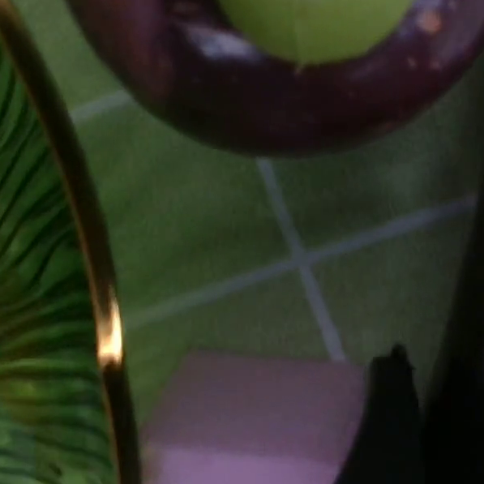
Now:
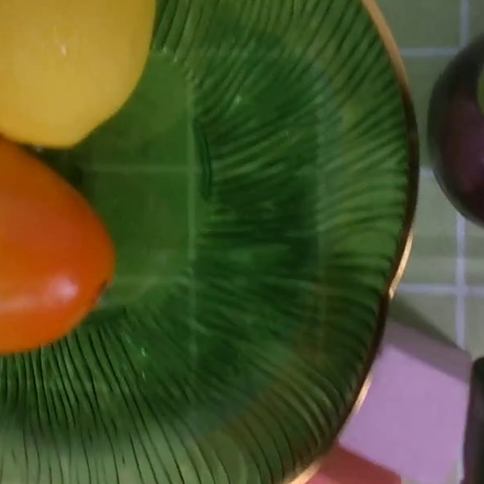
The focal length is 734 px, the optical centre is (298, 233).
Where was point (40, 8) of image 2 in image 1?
out of view
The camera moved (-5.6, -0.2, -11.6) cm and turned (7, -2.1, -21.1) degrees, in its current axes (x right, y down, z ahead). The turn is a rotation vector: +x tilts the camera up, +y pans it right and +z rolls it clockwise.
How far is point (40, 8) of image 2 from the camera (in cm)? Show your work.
Same point in image 1: out of view, so can't triangulate
Depth ≈ 18.3 cm
